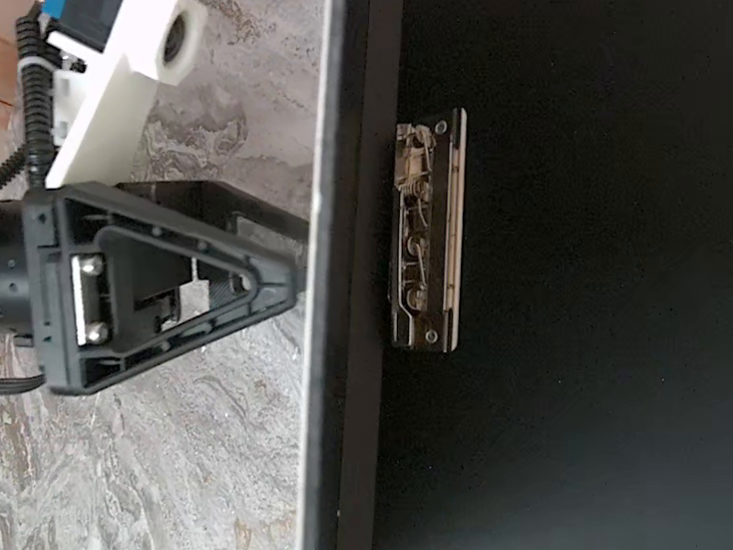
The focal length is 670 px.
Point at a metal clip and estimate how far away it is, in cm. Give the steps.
Pixel: (431, 146)
Edge pixels: (422, 351), (431, 122)
Span in pixels = √((431 − 422)² + (351 − 122)²) = 229 px
Real span ≈ 9.2 cm
Depth = focal length × real span / span in pixels = 670 × 9.2 / 229 = 26.9 cm
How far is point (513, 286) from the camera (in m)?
0.26
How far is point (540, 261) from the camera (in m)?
0.25
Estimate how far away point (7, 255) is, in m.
0.27
